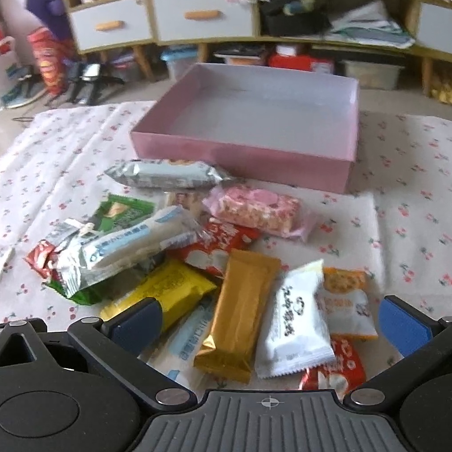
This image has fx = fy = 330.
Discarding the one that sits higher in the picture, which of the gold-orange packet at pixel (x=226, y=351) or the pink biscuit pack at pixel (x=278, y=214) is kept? The gold-orange packet
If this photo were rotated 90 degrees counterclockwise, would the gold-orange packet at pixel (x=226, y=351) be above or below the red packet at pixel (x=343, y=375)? Below
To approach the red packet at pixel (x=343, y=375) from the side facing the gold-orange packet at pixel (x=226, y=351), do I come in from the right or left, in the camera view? Left
